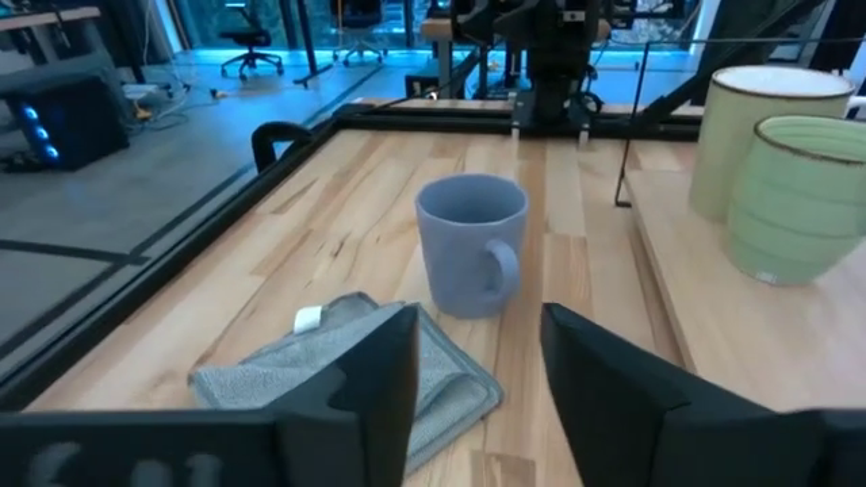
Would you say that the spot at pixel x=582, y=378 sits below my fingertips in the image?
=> yes
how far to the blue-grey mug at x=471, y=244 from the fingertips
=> 0.211 m
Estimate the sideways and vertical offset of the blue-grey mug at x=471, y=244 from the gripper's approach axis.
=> right 0.014 m and down 0.051 m
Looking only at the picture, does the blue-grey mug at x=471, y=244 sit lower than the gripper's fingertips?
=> no
